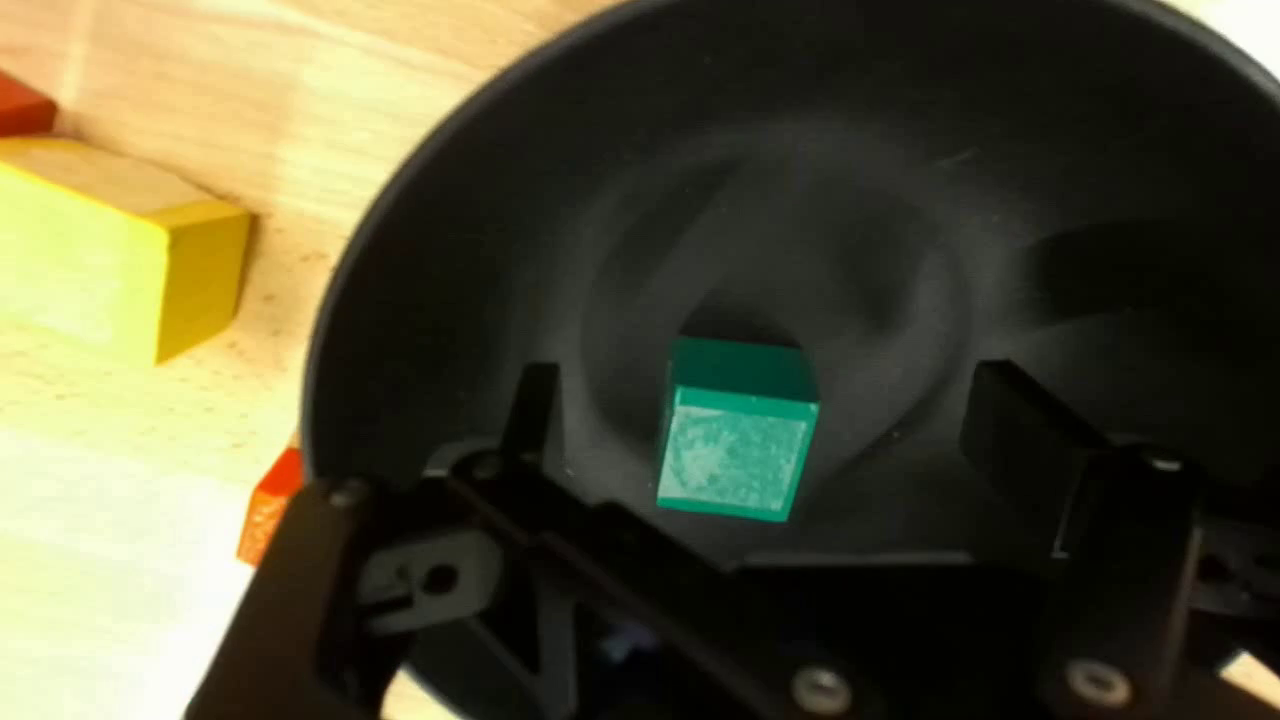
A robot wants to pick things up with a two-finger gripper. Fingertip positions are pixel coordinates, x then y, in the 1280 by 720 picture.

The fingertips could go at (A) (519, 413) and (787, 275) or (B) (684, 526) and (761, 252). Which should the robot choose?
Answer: B

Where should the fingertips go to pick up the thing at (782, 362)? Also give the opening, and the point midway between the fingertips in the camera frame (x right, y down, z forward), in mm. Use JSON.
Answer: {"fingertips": [[620, 390], [838, 421]], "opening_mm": 54, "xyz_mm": [21, 10, 179]}

